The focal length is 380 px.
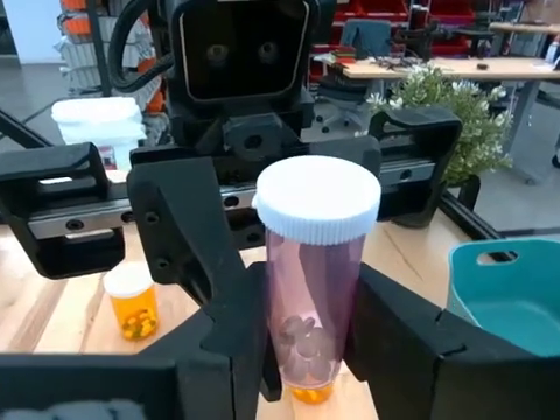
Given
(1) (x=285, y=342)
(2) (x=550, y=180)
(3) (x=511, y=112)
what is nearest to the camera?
(1) (x=285, y=342)

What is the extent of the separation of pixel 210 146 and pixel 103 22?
2.56m

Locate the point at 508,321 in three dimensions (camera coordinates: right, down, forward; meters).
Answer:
(0.238, 0.116, 0.397)

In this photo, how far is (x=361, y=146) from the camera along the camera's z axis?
14.2 cm

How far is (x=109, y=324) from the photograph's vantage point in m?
0.38

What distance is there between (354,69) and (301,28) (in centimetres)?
237.2

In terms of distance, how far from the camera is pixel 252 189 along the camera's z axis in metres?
0.15

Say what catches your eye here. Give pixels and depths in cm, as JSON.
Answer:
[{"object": "pinkish bottle", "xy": [316, 280], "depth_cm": 8.1}]

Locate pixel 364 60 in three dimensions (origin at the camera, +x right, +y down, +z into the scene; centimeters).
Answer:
(59.7, -106.6, 268.9)

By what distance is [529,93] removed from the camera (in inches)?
112.99

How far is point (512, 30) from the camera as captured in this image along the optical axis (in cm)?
327.6

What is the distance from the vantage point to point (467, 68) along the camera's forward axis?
7.941 ft

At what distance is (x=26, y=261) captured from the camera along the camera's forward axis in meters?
0.46

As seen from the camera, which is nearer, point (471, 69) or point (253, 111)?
point (253, 111)

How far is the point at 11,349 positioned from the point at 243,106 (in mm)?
358

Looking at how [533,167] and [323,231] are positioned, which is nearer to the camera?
[323,231]

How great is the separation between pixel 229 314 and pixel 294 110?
4.18 inches

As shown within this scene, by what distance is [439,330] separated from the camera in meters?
0.07
